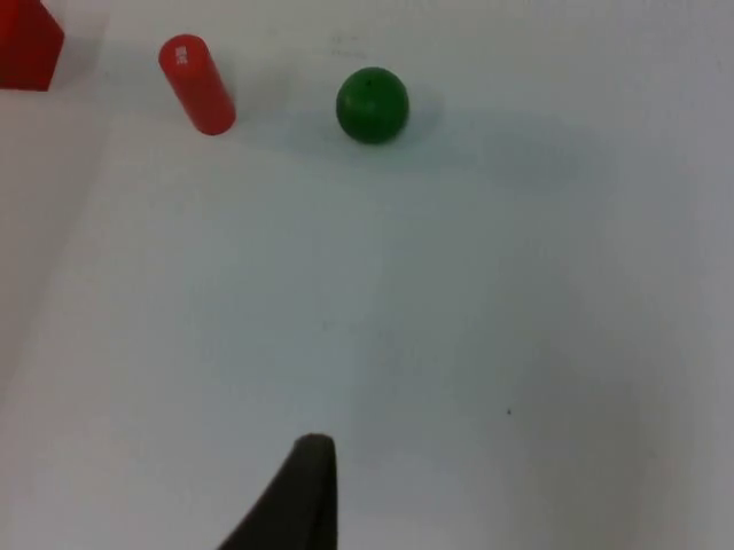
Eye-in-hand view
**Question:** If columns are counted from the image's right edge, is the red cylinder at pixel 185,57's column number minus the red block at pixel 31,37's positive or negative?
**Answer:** negative

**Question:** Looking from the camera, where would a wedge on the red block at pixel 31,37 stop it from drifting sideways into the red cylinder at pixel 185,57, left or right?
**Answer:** right

